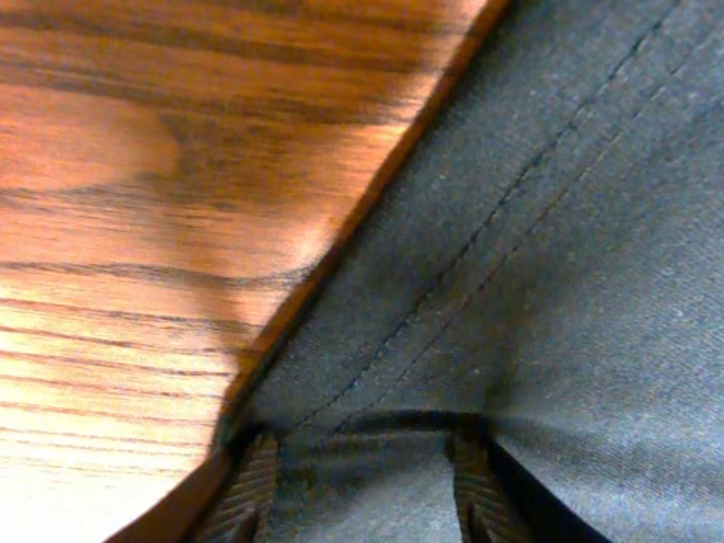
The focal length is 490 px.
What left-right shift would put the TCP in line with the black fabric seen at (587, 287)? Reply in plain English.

3.4 centimeters to the right to line up with the black fabric.

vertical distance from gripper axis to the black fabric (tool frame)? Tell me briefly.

Moving 3.8 centimeters up aligns it.

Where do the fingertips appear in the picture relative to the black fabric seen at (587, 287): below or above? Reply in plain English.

In the picture, the fingertips are below the black fabric seen at (587, 287).

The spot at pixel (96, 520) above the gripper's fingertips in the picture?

No.

